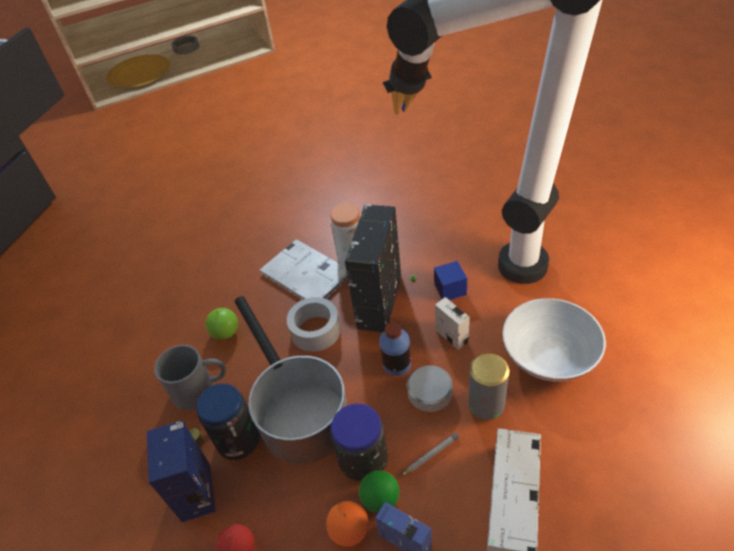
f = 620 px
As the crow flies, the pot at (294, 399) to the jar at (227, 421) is 0.184 m.
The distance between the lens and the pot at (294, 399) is 1.191 m.
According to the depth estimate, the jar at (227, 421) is 1.032 m from the camera.
